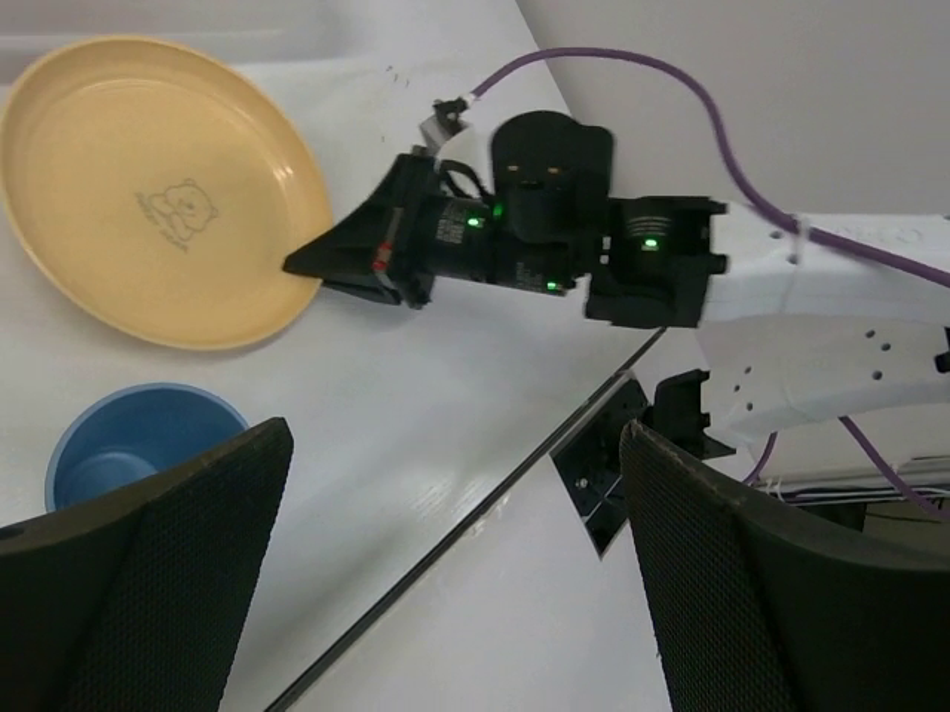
**Which way should the blue cup be pushed to move it toward the nearest side edge of the photo, left or right?**
Left.

**Which way does the blue cup travel if it's shoved outward, away from the photo's middle, left or right?**
Left.

**If the centre marker had to be moved to sit on the yellow-orange plate @ (164, 189), should the marker go right or left?**
Left.

